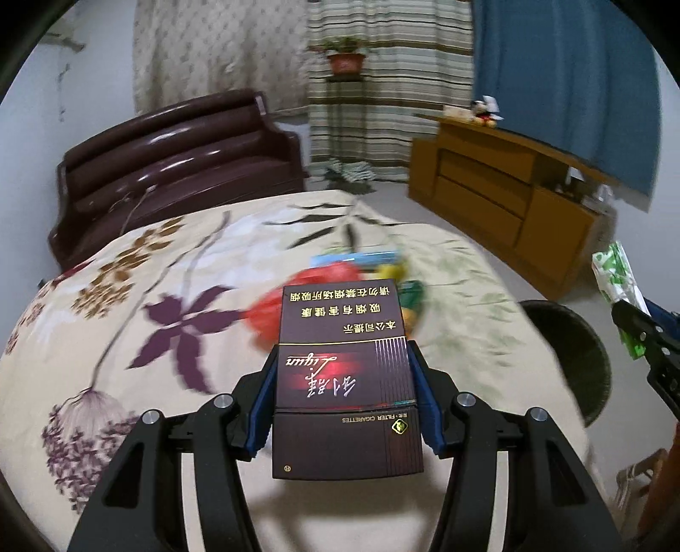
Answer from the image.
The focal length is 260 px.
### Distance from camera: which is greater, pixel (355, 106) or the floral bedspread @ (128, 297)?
pixel (355, 106)

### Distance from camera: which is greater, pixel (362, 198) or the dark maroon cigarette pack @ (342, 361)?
pixel (362, 198)

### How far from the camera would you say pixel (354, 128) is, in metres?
1.838 metres

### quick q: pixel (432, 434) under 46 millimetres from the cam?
no

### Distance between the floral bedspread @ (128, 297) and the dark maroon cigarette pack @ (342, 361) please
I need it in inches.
11.7 inches

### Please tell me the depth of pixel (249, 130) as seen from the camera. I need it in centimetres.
183.0 centimetres

